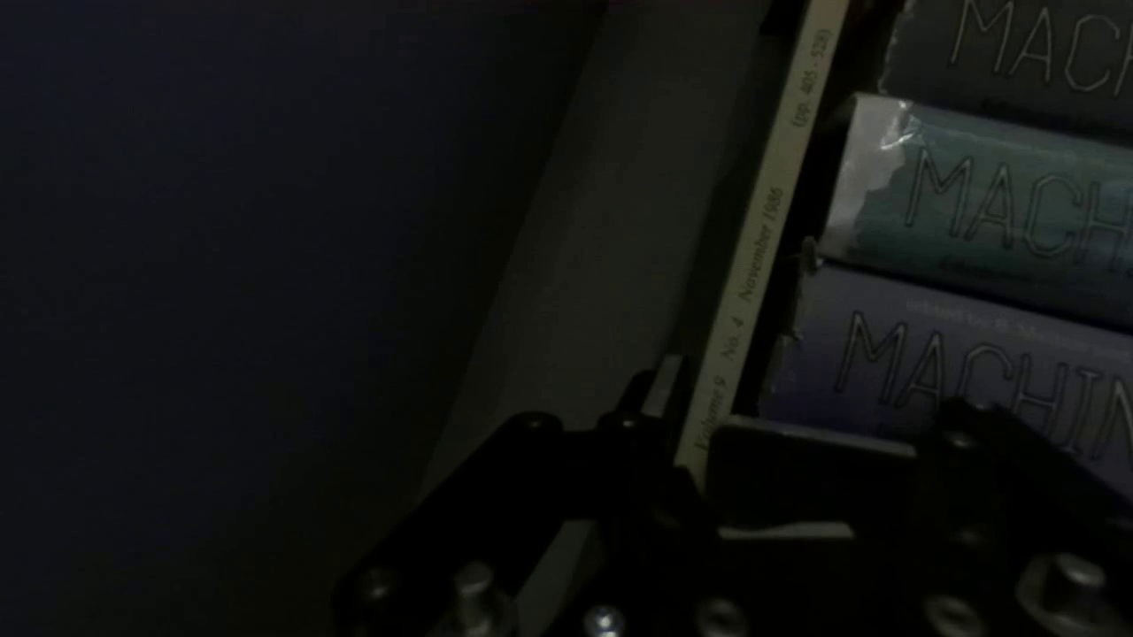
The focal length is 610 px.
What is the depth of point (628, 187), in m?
0.31
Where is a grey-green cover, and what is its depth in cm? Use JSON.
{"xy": [981, 204], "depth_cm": 13.6}
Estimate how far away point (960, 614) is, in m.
0.07
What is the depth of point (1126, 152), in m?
0.14
